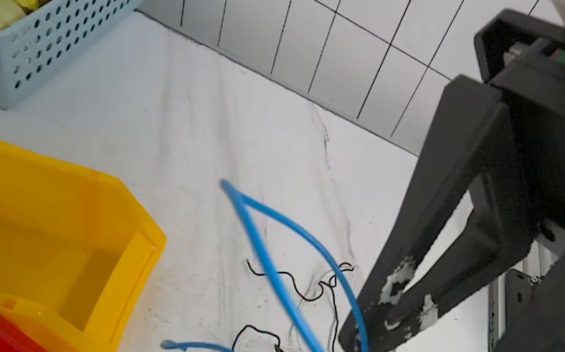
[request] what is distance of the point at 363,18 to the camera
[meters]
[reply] Close to 0.66 m.
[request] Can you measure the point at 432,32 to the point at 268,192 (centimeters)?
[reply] Somewhere around 30 cm.
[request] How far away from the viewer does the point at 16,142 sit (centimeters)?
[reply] That's 51 cm.
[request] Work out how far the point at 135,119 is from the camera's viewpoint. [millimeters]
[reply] The point at 135,119 sits about 570 mm away.
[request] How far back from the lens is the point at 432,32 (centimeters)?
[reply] Roughly 64 cm from the viewpoint.
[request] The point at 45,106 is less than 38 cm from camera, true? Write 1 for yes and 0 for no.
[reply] 0
